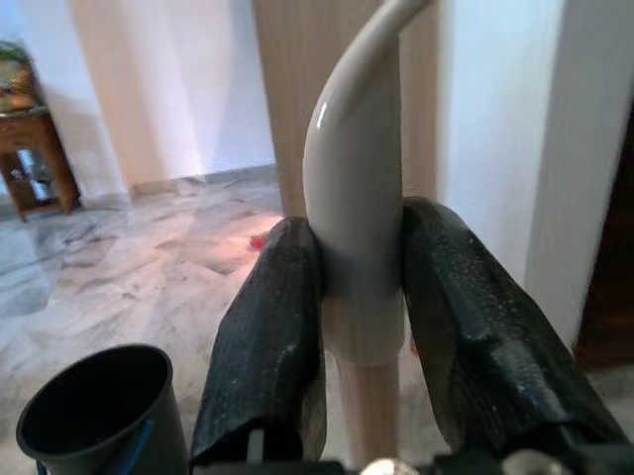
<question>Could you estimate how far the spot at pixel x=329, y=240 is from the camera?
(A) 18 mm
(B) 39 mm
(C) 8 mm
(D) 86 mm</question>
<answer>D</answer>
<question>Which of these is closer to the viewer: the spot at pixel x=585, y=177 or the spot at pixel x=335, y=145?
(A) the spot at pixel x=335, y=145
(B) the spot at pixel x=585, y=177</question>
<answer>A</answer>
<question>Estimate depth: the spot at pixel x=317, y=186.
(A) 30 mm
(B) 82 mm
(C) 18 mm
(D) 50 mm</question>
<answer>B</answer>
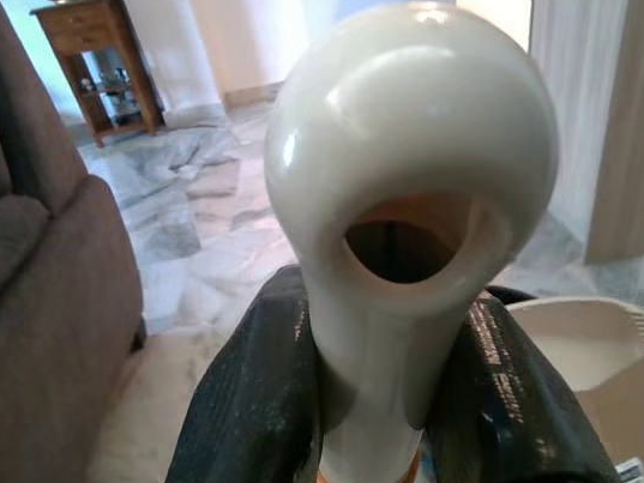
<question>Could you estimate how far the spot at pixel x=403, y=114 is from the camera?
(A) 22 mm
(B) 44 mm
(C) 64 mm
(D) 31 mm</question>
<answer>C</answer>
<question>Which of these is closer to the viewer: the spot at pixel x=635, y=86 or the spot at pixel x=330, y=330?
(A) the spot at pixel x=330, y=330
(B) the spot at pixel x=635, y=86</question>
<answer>A</answer>
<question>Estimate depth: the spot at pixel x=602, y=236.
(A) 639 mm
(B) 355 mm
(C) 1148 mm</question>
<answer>C</answer>
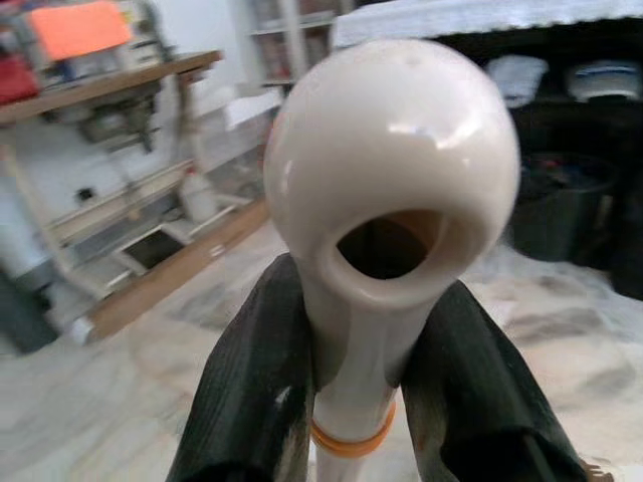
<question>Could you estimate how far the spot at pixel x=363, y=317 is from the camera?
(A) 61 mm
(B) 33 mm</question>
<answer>A</answer>
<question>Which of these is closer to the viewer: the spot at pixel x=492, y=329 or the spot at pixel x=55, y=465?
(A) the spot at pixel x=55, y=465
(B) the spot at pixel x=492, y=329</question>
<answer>B</answer>
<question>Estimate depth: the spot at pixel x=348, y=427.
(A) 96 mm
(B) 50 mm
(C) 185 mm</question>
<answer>A</answer>
